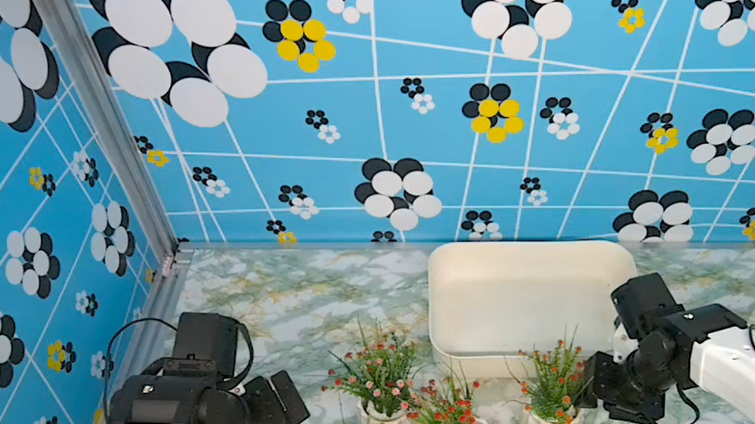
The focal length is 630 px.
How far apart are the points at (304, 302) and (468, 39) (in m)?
0.528
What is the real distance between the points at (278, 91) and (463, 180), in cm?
35.9
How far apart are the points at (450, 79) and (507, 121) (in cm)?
12.6
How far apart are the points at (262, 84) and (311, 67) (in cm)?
8.8
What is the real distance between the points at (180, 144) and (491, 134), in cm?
53.7
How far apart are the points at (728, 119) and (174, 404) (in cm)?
97.3
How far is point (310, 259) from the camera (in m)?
1.212
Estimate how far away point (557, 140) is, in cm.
108.4
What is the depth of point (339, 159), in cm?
109.9
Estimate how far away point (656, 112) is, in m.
1.049
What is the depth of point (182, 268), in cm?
121.7
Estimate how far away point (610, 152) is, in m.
1.110
